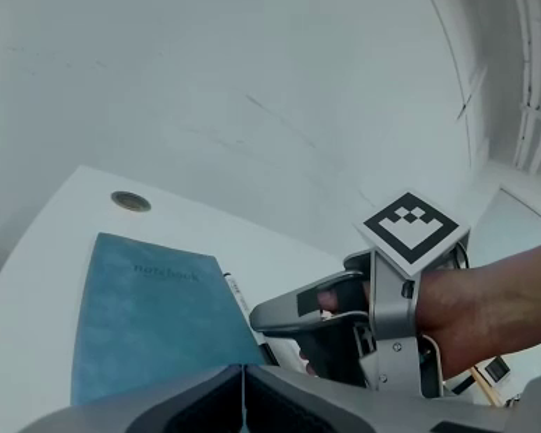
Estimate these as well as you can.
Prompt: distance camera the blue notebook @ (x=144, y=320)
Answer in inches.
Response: 5.1 in

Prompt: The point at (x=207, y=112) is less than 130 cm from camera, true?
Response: Yes

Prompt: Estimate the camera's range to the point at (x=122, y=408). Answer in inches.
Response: 1.5 in

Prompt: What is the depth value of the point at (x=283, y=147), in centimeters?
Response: 75.0 cm

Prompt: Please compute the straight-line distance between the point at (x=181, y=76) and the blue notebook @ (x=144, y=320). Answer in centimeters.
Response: 60.6 cm

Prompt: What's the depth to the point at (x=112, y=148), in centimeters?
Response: 48.1 cm

